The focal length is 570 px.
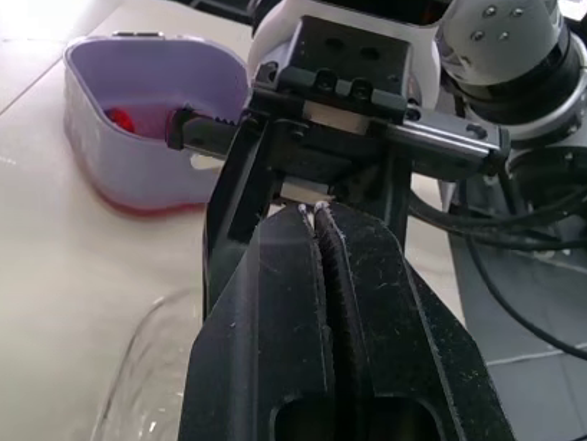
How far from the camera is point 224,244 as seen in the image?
13.7 centimetres

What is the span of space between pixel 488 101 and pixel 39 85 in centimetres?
38.7

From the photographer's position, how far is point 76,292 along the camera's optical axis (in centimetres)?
33.5

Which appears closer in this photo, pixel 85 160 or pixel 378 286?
pixel 378 286

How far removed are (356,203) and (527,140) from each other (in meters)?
0.17

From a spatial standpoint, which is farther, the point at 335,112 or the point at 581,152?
the point at 581,152

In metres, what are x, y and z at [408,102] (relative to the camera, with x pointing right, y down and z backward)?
(0.032, -0.033, -0.158)

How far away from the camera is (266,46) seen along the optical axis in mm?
172

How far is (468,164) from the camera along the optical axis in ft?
0.51

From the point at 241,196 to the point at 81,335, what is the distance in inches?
8.40

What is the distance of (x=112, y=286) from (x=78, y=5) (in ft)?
1.42

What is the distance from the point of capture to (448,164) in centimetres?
15.7

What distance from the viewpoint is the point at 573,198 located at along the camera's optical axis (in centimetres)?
24.1

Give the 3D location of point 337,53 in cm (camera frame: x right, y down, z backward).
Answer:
(1.2, -4.4, -14.8)

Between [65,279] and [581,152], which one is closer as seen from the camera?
[581,152]

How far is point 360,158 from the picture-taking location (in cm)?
15.8

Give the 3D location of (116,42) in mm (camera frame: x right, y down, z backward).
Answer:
(-143, -144, -441)

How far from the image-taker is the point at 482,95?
270mm

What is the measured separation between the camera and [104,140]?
0.35 metres

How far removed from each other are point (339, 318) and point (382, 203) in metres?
0.09

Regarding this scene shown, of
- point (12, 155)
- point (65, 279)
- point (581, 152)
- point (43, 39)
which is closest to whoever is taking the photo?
point (581, 152)

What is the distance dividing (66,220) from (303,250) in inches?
13.30

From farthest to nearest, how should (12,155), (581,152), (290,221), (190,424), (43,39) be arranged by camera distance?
(43,39) > (12,155) > (581,152) > (290,221) > (190,424)
